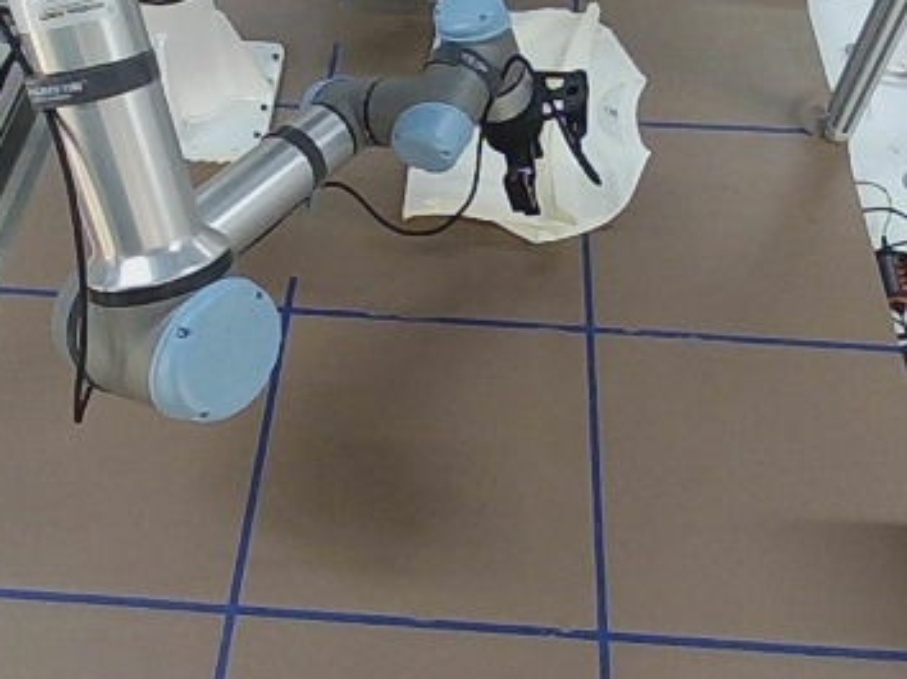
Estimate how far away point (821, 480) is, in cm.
111.3
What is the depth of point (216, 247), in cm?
72.8
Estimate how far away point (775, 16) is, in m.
1.62
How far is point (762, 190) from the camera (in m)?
1.38
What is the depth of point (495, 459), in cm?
112.5
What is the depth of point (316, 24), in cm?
160.3
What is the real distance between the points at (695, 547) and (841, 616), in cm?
16.4
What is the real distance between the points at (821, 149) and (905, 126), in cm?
31.1
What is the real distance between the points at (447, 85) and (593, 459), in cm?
46.8
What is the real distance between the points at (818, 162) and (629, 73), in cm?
32.5
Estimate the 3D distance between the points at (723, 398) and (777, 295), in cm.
18.8
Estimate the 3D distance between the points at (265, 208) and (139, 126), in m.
0.28
